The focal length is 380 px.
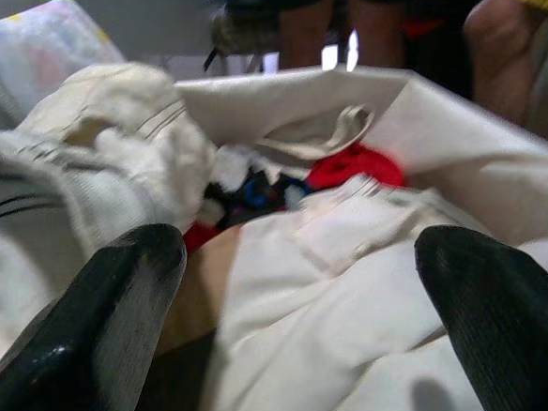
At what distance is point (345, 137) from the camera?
40.6 cm

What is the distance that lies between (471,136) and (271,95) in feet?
0.62

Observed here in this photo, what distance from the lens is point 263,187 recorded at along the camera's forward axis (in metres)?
0.36

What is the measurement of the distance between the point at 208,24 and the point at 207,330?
97.0 cm

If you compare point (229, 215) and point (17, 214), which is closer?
point (17, 214)

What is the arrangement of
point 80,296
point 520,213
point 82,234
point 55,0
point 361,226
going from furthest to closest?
1. point 55,0
2. point 520,213
3. point 361,226
4. point 82,234
5. point 80,296

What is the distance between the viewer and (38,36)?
394 mm

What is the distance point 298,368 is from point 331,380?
1.7 cm

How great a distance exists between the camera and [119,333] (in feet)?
0.22

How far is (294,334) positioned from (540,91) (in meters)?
0.96

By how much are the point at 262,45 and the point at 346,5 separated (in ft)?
0.84

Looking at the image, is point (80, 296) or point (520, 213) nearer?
point (80, 296)

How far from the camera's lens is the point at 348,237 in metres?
0.24

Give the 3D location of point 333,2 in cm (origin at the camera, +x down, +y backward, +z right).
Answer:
(-47.1, -87.6, 13.9)

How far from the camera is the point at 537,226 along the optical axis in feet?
0.94

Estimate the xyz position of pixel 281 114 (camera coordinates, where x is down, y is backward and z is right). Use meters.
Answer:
(-0.095, -0.400, 0.009)

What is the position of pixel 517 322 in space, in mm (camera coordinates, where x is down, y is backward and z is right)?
(20, -66, 42)

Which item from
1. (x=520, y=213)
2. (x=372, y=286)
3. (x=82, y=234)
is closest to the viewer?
(x=82, y=234)

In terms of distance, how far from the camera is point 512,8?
652mm

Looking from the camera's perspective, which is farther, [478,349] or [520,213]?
[520,213]

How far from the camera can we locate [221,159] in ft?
1.29

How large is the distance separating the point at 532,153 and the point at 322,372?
0.25 meters

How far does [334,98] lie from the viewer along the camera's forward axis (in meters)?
0.40
